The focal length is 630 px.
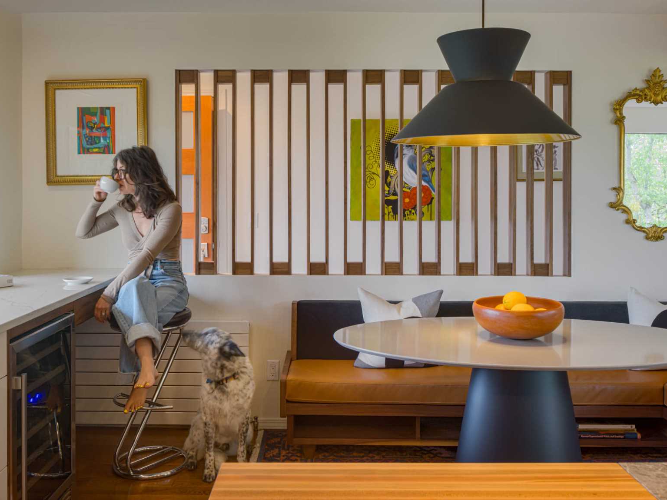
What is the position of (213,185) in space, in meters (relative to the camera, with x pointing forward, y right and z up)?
(3.72, -0.70, 0.38)

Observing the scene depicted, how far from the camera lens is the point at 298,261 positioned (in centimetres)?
507

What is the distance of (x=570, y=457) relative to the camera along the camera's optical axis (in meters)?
2.05

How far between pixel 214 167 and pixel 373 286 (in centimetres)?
117

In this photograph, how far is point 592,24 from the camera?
3.57m

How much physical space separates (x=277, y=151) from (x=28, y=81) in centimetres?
186

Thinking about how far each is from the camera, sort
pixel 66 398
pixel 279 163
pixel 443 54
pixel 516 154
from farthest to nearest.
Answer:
pixel 279 163, pixel 516 154, pixel 66 398, pixel 443 54

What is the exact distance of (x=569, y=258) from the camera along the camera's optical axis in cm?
366

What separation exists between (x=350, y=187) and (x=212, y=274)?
1297 millimetres

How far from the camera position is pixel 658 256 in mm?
3640

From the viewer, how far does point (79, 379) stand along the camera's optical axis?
3.73 meters

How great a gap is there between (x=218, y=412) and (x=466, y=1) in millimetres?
2473

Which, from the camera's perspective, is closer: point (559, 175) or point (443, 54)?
point (443, 54)

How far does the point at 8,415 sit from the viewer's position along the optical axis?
7.20 ft

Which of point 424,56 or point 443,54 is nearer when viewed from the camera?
point 443,54

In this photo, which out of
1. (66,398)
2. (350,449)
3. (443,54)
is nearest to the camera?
(443,54)

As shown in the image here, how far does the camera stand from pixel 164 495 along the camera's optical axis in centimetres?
281

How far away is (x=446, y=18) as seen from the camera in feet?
11.7

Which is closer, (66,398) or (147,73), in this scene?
(66,398)

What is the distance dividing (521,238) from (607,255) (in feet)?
3.06

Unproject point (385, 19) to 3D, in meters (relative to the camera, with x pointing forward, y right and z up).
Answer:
(3.61, 0.30, 1.33)

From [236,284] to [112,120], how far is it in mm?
1192

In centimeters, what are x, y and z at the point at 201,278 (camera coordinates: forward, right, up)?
(370, -77, -17)
